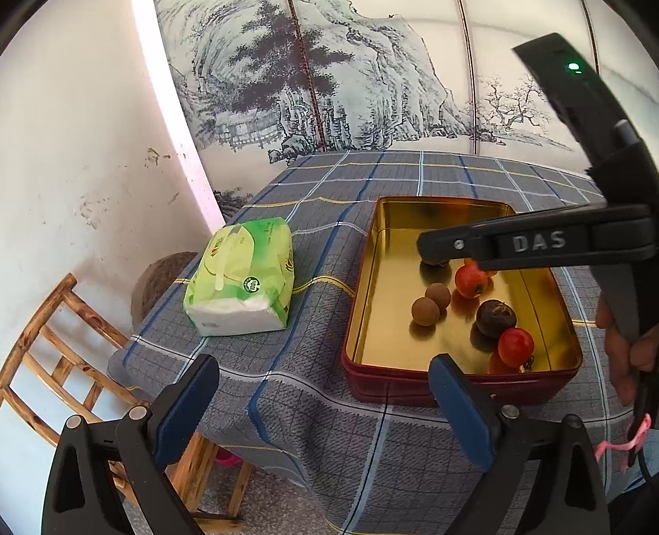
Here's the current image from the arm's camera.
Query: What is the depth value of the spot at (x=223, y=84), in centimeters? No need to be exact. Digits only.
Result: 68
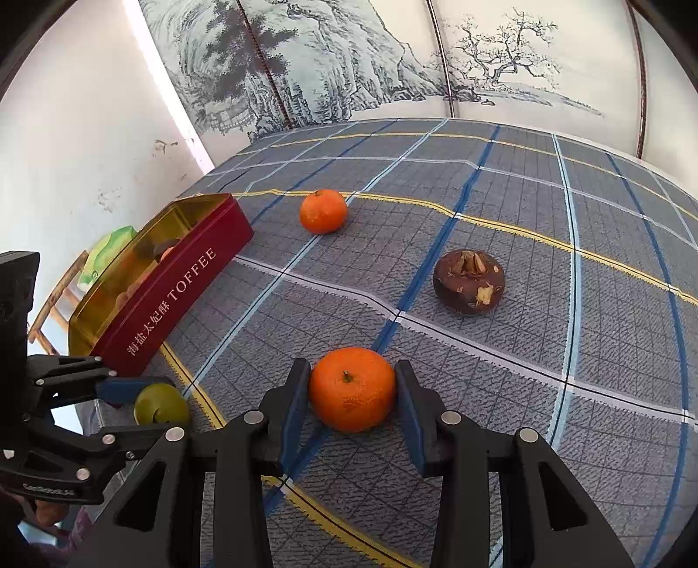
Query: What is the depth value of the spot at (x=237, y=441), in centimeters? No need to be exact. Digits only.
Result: 7
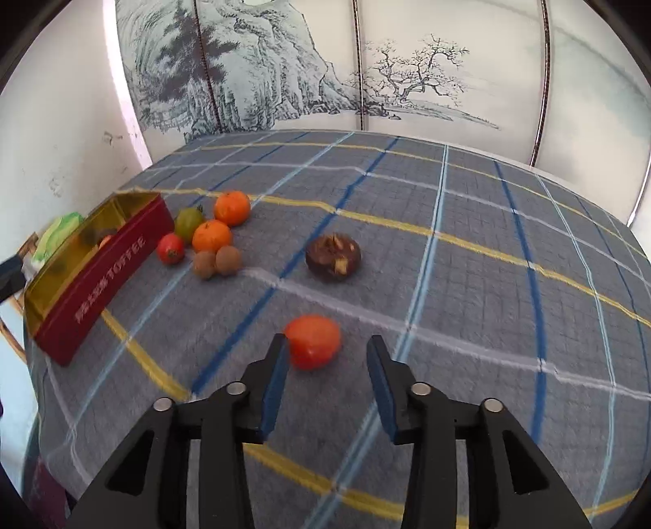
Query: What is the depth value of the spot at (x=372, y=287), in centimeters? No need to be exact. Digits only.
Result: 19
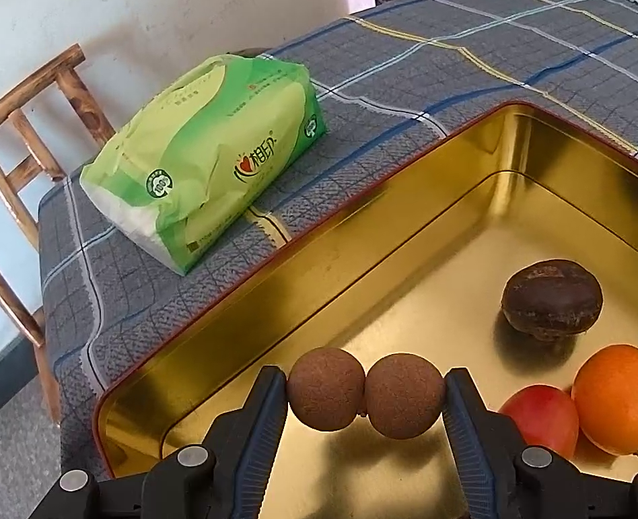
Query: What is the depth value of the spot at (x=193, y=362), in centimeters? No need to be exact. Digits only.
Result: 15
